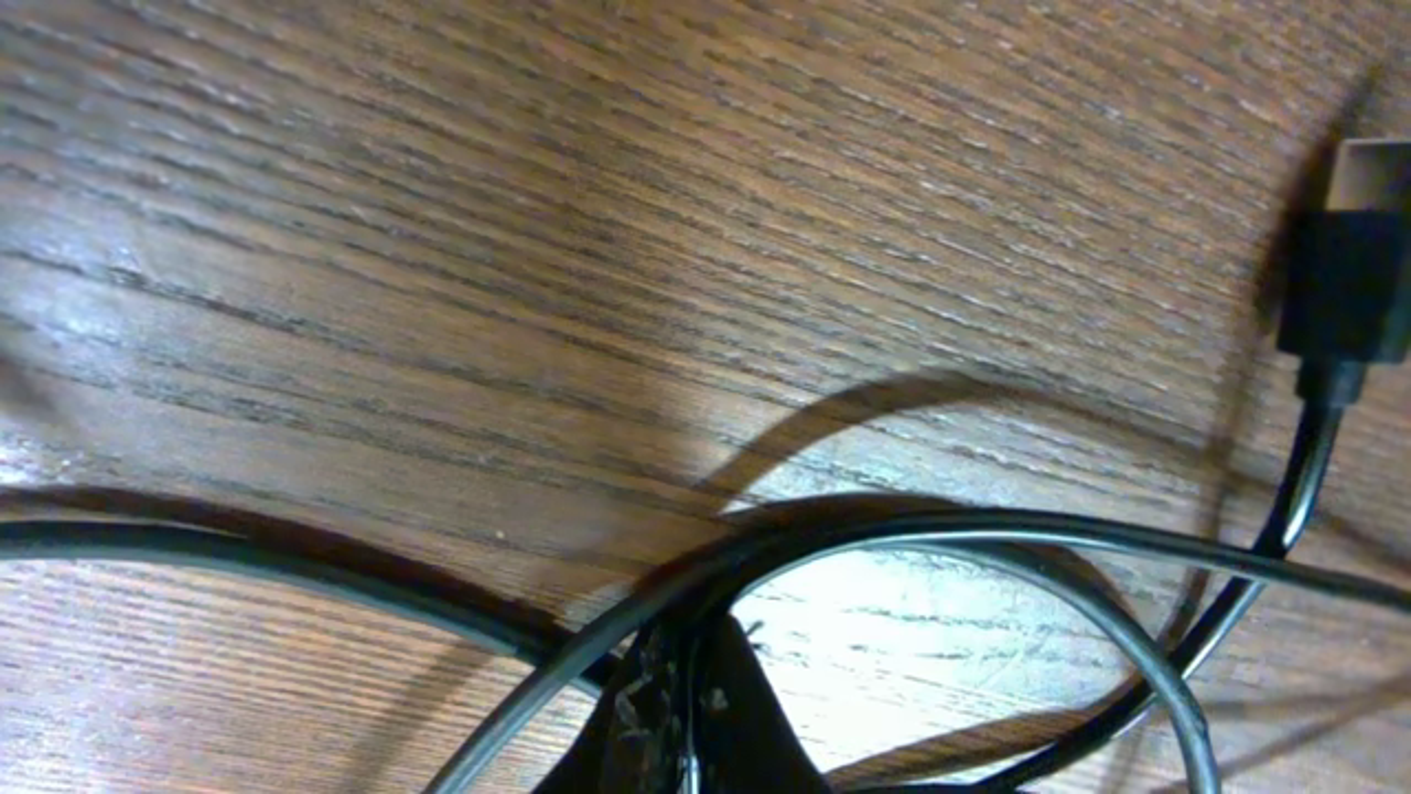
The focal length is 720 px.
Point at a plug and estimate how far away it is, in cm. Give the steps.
Position in the image: (1345, 323)
Opposite edges: (1344, 142), (1344, 404)
Span in pixels = 404 - 142 = 262 px
Actual span ≈ 2.9 cm
Distance from the camera = focal length * actual span / span in pixels = 720 * 2.9 / 262 = 8.0 cm
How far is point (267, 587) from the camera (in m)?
0.087
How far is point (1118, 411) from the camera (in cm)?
8.9
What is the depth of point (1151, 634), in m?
0.107
